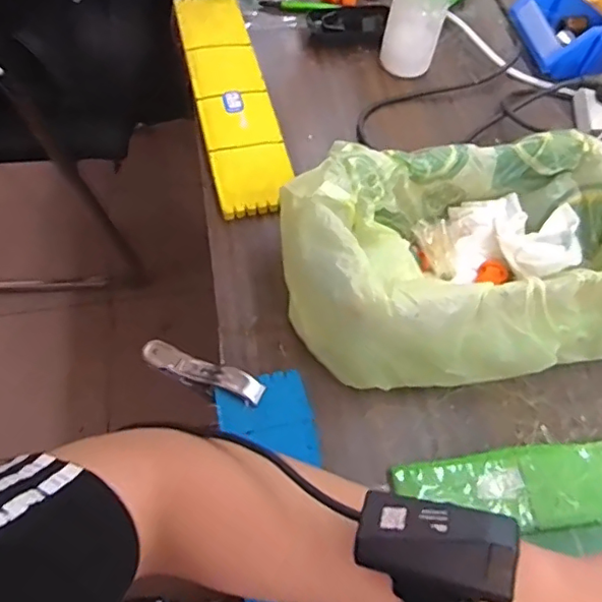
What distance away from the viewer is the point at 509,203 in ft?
1.649

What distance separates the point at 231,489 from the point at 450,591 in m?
0.118

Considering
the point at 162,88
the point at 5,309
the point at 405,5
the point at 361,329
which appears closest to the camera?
the point at 361,329

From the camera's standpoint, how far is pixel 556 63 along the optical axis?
645mm

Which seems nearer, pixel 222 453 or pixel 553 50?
pixel 222 453

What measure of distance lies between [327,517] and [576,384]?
0.297 metres

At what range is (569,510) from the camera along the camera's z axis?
1.419 feet

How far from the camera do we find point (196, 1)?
686 millimetres

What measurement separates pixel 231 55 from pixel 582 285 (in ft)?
1.480

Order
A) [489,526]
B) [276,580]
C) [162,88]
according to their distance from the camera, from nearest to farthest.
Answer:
[489,526] → [276,580] → [162,88]

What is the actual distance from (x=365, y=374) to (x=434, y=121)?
13.48 inches

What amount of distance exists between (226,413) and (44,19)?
707mm

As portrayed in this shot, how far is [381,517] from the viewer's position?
276 mm

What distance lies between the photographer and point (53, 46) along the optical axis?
2.709 feet

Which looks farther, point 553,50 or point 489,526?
point 553,50

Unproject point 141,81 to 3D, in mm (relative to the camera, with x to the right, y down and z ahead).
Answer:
(-260, -358, 894)

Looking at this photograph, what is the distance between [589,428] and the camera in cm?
47.8

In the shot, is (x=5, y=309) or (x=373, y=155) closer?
(x=373, y=155)

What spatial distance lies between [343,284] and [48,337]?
1.010 m

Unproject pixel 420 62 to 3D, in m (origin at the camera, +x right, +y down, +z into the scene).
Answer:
(0.141, -0.281, 0.647)

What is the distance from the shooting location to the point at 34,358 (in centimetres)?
123.0

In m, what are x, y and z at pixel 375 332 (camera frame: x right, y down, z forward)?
(0.054, 0.021, 0.415)

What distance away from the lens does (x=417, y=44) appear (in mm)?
623
